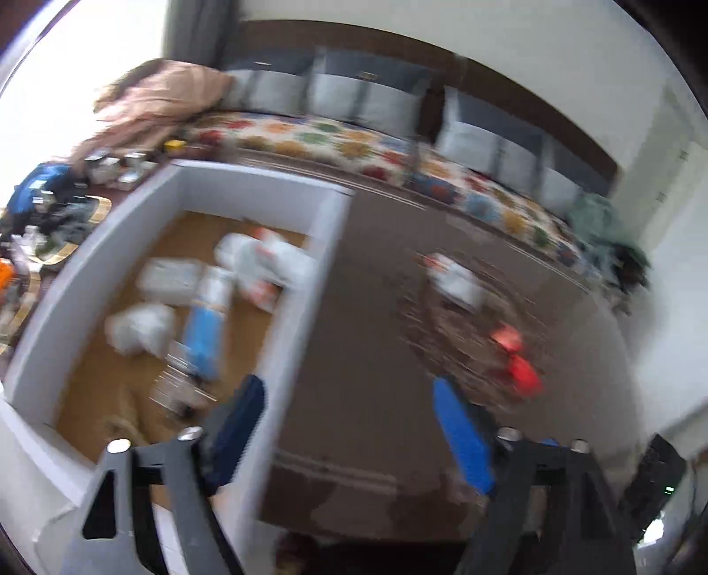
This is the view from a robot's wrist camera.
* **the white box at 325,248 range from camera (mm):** 301
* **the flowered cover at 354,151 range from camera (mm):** 908
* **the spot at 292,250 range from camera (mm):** 370
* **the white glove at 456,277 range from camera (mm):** 412
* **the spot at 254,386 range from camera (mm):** 97
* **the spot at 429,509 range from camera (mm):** 242
